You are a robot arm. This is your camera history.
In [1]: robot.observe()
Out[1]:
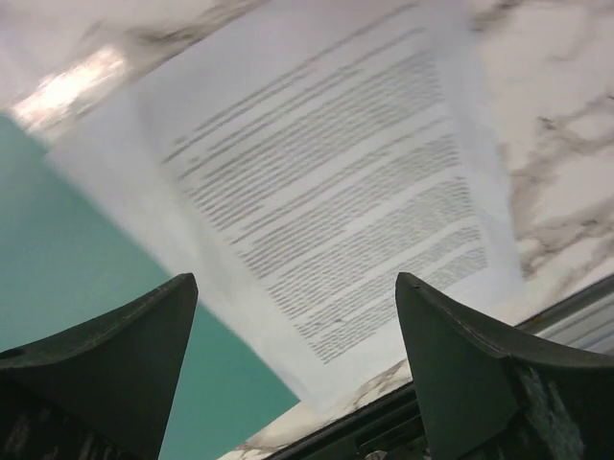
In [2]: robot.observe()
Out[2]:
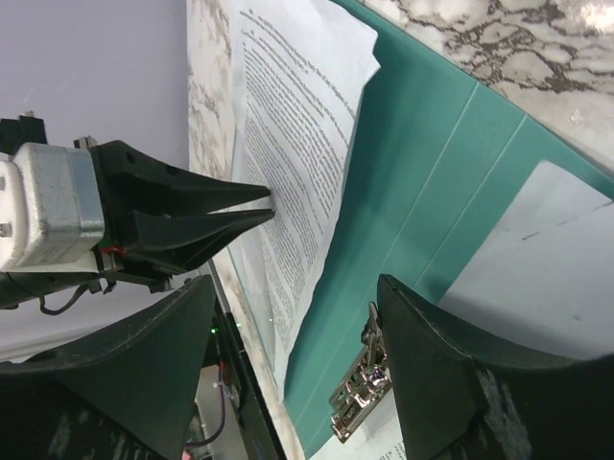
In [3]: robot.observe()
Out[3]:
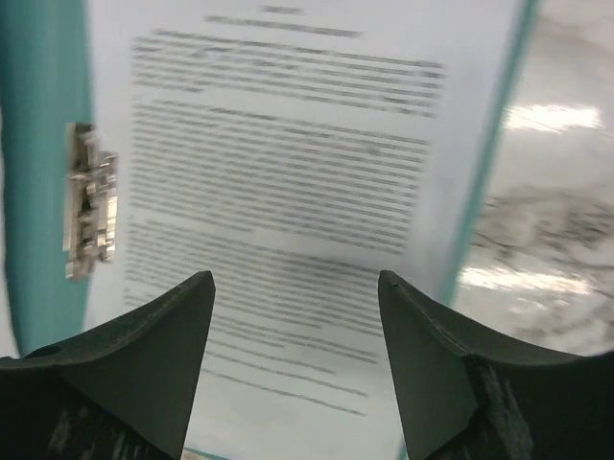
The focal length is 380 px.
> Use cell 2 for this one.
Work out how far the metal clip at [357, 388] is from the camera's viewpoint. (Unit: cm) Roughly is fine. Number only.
18
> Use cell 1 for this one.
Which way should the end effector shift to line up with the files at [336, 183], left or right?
right
